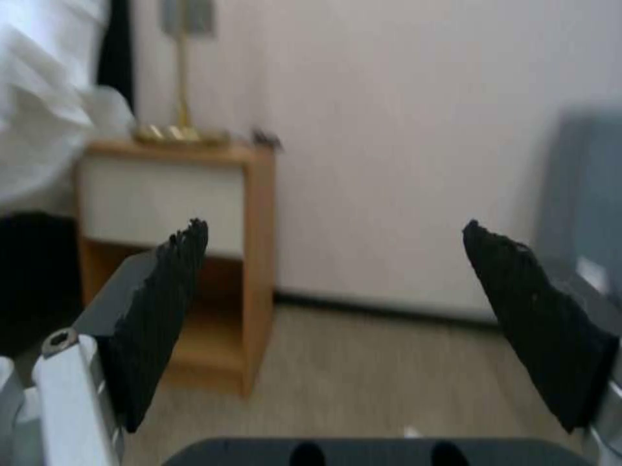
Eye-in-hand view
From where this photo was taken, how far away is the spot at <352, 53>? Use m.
About 0.994 meters from the camera.

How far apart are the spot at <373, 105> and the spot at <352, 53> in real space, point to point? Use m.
approx 0.138 meters

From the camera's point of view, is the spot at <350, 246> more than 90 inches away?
no

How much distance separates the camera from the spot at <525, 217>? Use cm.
It's roughly 103.9 centimeters from the lens.

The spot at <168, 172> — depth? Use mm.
Maybe 659 millimeters.

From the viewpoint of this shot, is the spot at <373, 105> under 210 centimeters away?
yes

